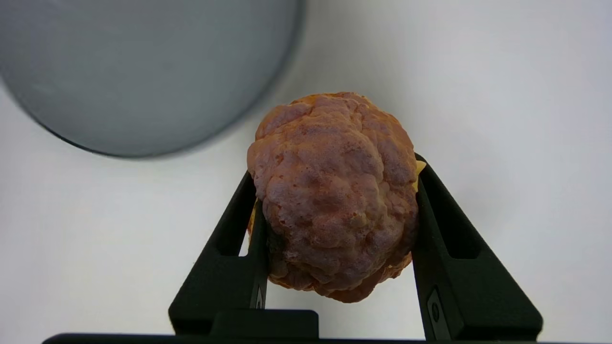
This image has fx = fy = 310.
Query: Estimate how far from the lens the point at [169, 214] is. No need to be exact.
Result: 0.23m.
Query: Please tell me the depth of the point at [279, 96] as seen from the camera. No need to be exact.
Result: 0.24m.
Query: Is the point at [8, 250] in excess of 0.1m from the lens? Reply YES or NO.
Result: YES.
Query: What's the depth to the point at [429, 98]? No need to be exact.
Result: 0.25m.
Query: Less than 0.13m from the camera: is that where the point at [127, 15] is? Reply YES or NO.
Result: NO.
